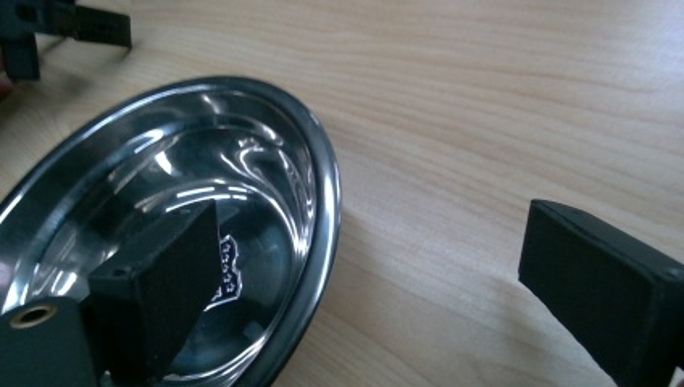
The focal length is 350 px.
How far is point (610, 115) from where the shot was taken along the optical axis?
139 millimetres

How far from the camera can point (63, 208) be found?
151 millimetres

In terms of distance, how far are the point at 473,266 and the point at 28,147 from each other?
289mm

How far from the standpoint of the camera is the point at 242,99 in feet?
0.44

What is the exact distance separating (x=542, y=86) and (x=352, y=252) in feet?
0.37

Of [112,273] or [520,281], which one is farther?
[520,281]

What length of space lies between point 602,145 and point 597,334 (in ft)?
0.31

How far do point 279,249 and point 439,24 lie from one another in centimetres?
14.9

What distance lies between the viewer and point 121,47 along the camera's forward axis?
0.909 feet

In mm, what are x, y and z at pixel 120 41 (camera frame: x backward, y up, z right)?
(-256, 112, -163)

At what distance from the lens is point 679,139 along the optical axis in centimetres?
12.7

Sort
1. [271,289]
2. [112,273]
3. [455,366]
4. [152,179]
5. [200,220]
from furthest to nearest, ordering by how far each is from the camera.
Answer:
[152,179], [271,289], [455,366], [200,220], [112,273]

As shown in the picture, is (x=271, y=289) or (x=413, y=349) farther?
(x=271, y=289)

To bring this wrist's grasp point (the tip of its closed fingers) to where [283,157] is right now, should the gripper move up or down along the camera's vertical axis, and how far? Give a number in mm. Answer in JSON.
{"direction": "up", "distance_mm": 21}

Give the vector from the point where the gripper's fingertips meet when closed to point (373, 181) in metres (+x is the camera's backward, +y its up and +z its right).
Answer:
(-0.039, 0.012, 0.005)

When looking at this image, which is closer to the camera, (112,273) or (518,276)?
(112,273)

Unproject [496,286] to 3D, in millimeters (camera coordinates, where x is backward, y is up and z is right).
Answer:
(-118, -31, 52)

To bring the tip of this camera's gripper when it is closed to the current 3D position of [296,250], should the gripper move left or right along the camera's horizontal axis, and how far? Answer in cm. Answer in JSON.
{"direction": "left", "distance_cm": 2.7}

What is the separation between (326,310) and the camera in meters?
0.13

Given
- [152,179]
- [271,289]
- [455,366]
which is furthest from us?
[152,179]

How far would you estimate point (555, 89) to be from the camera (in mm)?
152

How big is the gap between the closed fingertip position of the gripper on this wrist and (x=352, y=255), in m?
0.03

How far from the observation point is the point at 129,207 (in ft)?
0.53

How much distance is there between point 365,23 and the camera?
210 mm

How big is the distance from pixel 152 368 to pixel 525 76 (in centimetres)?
17.5

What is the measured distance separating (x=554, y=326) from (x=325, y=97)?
14.2 centimetres

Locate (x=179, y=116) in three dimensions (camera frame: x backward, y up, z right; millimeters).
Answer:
(-150, 33, -69)
